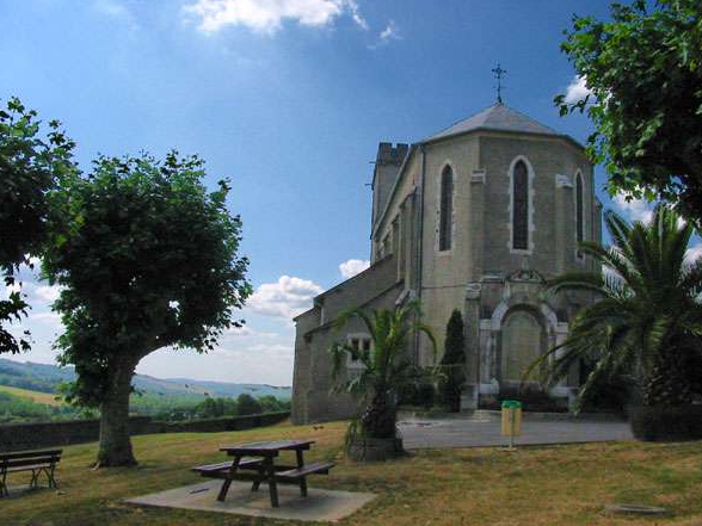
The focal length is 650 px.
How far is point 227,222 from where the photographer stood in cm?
1710

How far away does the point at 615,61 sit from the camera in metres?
7.91

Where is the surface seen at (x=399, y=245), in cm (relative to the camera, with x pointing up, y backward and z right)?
(95, -3437, 257)

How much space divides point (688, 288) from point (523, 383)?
37.0 feet

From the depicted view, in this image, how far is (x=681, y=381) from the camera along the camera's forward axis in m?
15.6

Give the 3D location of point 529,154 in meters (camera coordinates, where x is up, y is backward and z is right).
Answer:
(5.18, -30.80, 8.51)

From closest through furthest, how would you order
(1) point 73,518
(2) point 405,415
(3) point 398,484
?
(1) point 73,518 < (3) point 398,484 < (2) point 405,415

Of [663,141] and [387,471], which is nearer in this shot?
[663,141]

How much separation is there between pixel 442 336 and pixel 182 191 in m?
16.8

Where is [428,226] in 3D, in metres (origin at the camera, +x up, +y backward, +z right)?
(1.83, -31.93, 3.80)

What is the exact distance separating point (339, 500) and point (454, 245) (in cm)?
2133

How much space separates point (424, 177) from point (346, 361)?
10.0 metres

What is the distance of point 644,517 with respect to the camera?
8.56 metres

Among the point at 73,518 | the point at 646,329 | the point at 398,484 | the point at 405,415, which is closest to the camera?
the point at 73,518

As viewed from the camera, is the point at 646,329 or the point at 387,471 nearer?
the point at 387,471

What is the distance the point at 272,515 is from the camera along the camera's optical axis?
9.26m

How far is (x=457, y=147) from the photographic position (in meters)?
31.4

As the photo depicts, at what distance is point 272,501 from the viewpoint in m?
9.84

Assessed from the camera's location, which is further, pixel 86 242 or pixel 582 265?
pixel 582 265

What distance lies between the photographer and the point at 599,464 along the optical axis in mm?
12658

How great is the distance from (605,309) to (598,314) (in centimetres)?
22

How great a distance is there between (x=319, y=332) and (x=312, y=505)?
849 inches

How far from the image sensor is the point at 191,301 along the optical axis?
16.9 meters
